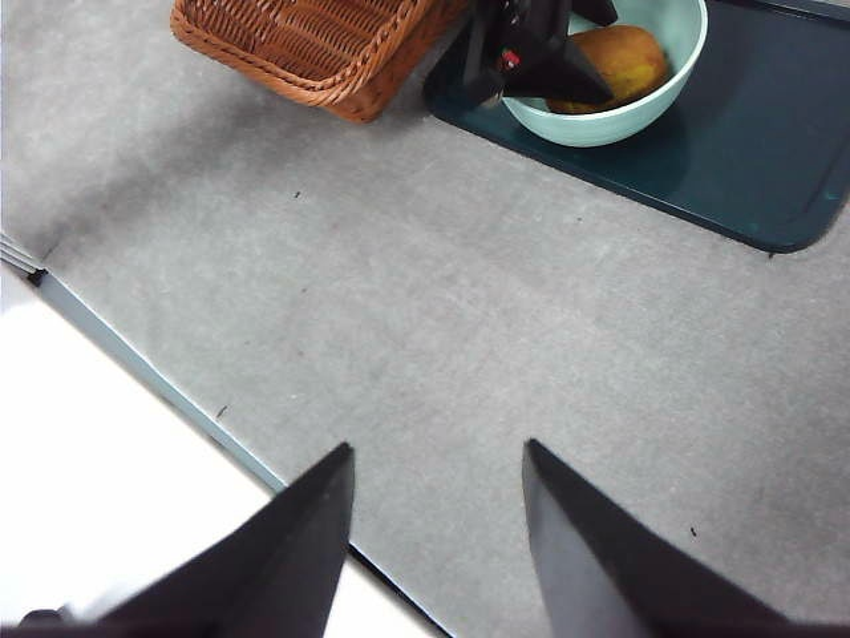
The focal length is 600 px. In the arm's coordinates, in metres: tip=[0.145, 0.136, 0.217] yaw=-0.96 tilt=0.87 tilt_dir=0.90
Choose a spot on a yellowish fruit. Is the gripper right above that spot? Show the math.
Yellowish fruit: pixel (614, 64)
Spot straight below the gripper: (561, 548)
Offset right in the image: about 0.055 m
Offset up in the image: about 0.248 m
Image right, in the arm's axes = (cos(yaw), sin(yaw)) = (cos(-0.96), sin(-0.96)) = (0.574, -0.819)
Image up, in the arm's axes = (-sin(yaw), cos(yaw)) = (0.819, 0.574)
Move = offset right * image right + offset up * image up = 0.055 * (0.574, -0.819) + 0.248 * (0.819, 0.574) = (0.235, 0.097) m
New position = tip + move = (0.145, 0.136) + (0.235, 0.097) = (0.380, 0.233) m
Distance to move = sqrt(0.235^2 + 0.097^2) = 0.254 m
Lined up (within 0.02 m)? 0.254 >= 0.02, so no
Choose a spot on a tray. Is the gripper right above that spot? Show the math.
Tray: pixel (757, 148)
Spot straight below the gripper: (561, 548)
Offset right in the image: about 0.128 m
Offset up in the image: about 0.211 m
Image right, in the arm's axes = (cos(yaw), sin(yaw)) = (cos(-0.96), sin(-0.96)) = (0.574, -0.819)
Image up, in the arm's axes = (-sin(yaw), cos(yaw)) = (0.819, 0.574)
Move = offset right * image right + offset up * image up = 0.128 * (0.574, -0.819) + 0.211 * (0.819, 0.574) = (0.246, 0.016) m
New position = tip + move = (0.145, 0.136) + (0.246, 0.016) = (0.391, 0.152) m
Distance to move = sqrt(0.246^2 + 0.016^2) = 0.247 m
Lined up (within 0.02 m)? 0.247 >= 0.02, so no
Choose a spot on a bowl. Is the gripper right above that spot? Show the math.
Bowl: pixel (598, 129)
Spot straight below the gripper: (561, 548)
Offset right in the image: about 0.042 m
Offset up in the image: about 0.208 m
Image right, in the arm's axes = (cos(yaw), sin(yaw)) = (cos(-0.96), sin(-0.96)) = (0.574, -0.819)
Image up, in the arm's axes = (-sin(yaw), cos(yaw)) = (0.819, 0.574)
Move = offset right * image right + offset up * image up = 0.042 * (0.574, -0.819) + 0.208 * (0.819, 0.574) = (0.194, 0.085) m
New position = tip + move = (0.145, 0.136) + (0.194, 0.085) = (0.339, 0.221) m
Distance to move = sqrt(0.194^2 + 0.085^2) = 0.212 m
Lined up (within 0.02 m)? 0.212 >= 0.02, so no
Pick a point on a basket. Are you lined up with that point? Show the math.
Basket: pixel (312, 45)
Spot straight below the gripper: (561, 548)
Offset right in the image: about -0.160 m
Offset up in the image: about 0.368 m
Image right, in the arm's axes = (cos(yaw), sin(yaw)) = (cos(-0.96), sin(-0.96)) = (0.574, -0.819)
Image up, in the arm's axes = (-sin(yaw), cos(yaw)) = (0.819, 0.574)
Move = offset right * image right + offset up * image up = -0.160 * (0.574, -0.819) + 0.368 * (0.819, 0.574) = (0.210, 0.342) m
New position = tip + move = (0.145, 0.136) + (0.210, 0.342) = (0.355, 0.478) m
Distance to move = sqrt(0.210^2 + 0.342^2) = 0.401 m
Lined up (within 0.02 m)? 0.401 >= 0.02, so no
